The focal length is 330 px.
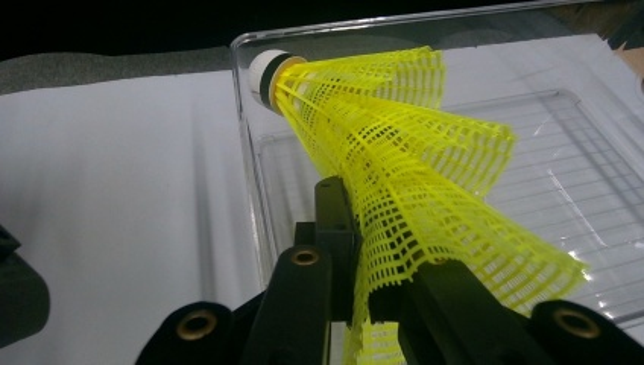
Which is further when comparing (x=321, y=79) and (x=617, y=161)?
(x=617, y=161)

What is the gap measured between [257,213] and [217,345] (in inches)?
5.69

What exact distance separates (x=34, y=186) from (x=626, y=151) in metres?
0.391

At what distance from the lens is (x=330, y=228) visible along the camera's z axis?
7.7 centimetres

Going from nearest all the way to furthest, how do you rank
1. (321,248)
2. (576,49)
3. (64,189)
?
(321,248), (64,189), (576,49)

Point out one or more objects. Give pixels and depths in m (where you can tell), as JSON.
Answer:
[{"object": "tray", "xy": [342, 29], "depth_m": 0.166}, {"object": "shuttlecock", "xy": [394, 152]}]

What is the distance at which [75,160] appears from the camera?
0.676 ft

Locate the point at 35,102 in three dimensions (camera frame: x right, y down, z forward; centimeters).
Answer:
(-19.8, -5.5, 22.7)

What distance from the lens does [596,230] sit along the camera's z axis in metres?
0.198

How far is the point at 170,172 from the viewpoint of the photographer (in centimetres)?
20.5

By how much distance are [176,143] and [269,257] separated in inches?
3.97

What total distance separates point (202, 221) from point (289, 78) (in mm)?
101

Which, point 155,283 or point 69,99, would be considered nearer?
point 155,283

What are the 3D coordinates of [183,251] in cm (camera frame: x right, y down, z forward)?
(-7.5, 3.8, 18.0)

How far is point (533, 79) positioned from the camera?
26.7 centimetres

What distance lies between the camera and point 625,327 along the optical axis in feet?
0.561

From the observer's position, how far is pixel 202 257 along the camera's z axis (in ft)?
0.587

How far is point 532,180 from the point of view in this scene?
0.215m
